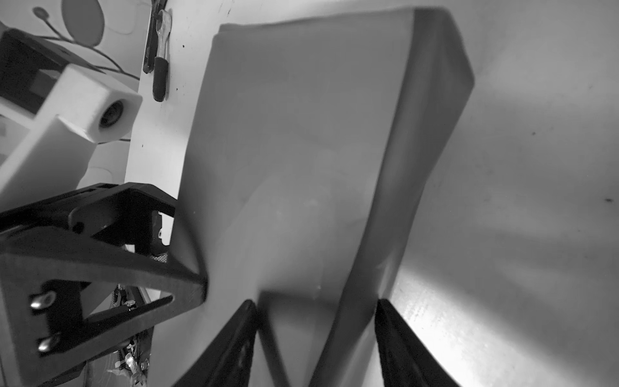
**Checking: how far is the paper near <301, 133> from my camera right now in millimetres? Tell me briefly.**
Approximately 80 mm.

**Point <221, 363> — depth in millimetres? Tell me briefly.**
Close to 60 mm.

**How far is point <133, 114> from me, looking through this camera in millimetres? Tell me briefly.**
Depth: 135 mm.

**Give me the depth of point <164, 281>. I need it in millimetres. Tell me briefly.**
Approximately 112 mm.

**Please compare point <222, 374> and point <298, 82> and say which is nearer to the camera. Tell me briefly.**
point <222, 374>

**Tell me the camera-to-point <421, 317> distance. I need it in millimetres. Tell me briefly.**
Roughly 124 mm from the viewpoint.

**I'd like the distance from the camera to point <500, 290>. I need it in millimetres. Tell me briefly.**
I'd say 104 mm.

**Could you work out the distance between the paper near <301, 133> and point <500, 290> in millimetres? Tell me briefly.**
116 mm

